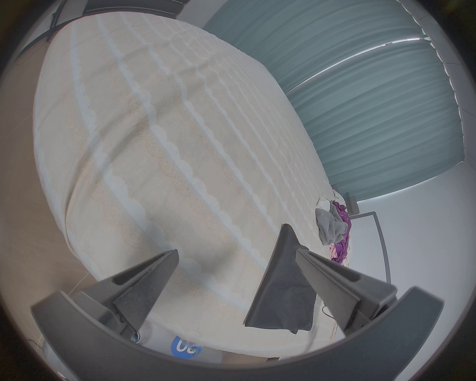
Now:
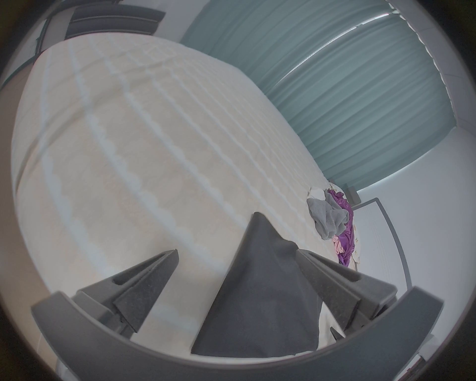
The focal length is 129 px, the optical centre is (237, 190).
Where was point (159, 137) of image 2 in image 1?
[223, 157]
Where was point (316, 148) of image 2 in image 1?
[326, 154]
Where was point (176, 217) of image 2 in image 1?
[242, 230]
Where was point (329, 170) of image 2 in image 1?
[334, 177]
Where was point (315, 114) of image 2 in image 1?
[331, 122]
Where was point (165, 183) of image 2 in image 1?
[234, 203]
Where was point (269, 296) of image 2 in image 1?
[289, 285]
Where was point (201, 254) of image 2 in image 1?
[255, 256]
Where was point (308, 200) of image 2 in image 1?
[316, 210]
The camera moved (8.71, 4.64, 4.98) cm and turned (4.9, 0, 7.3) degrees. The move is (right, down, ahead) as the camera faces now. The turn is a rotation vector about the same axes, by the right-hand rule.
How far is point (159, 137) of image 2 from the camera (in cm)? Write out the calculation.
In image 1: (223, 157)
Lens distortion: too large to triangulate
Depth by eye ~ 16.5 cm
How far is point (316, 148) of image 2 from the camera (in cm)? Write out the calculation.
In image 1: (326, 154)
Lens distortion: too large to triangulate
Depth by eye ~ 134.7 cm
